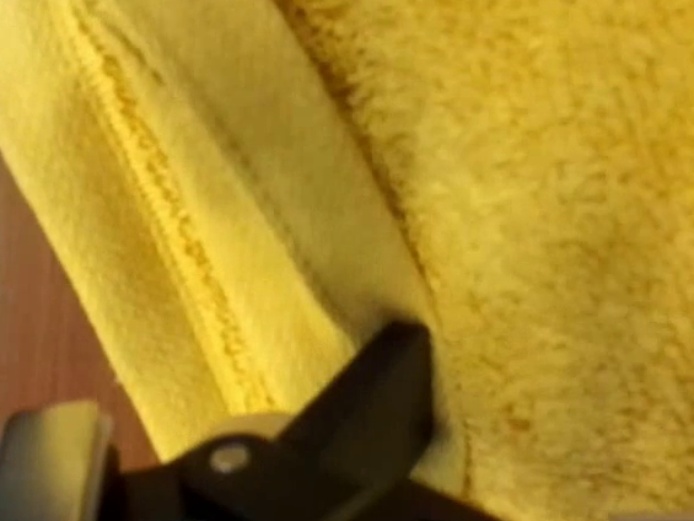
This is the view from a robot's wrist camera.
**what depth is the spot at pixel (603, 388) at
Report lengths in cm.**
12.9cm

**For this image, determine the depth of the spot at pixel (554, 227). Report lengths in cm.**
12.3cm

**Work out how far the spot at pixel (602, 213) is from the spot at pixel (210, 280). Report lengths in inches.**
2.4in

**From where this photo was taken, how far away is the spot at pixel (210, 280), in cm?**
14.6cm

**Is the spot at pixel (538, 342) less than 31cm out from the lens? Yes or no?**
yes

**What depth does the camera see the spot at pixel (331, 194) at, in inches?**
5.2in

